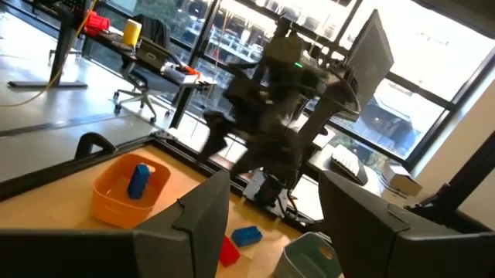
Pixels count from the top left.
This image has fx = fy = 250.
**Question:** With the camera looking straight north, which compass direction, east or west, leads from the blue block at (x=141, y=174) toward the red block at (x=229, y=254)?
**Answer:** east

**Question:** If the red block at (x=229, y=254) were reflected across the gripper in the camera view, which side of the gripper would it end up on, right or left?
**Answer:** right

